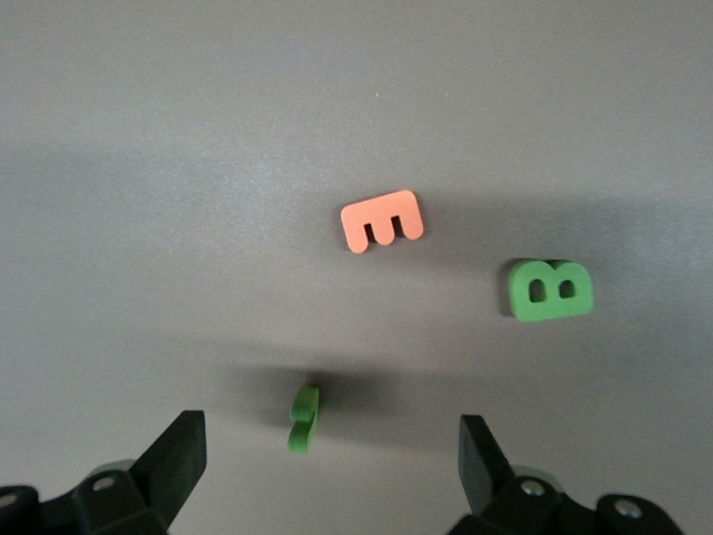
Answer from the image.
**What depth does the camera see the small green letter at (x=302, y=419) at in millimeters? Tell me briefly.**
The depth is 177 mm.

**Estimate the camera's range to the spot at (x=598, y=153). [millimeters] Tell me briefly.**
Maybe 175 mm.

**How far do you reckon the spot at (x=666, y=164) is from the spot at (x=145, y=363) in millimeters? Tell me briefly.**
Estimated: 244 mm.

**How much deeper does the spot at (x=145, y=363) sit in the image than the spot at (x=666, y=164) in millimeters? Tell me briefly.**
I'd say 29 mm.

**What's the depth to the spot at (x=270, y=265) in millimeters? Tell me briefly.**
It's about 191 mm away.

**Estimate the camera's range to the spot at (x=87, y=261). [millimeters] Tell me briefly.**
It's about 197 mm away.

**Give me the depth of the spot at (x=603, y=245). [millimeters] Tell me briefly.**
It's about 180 mm away.

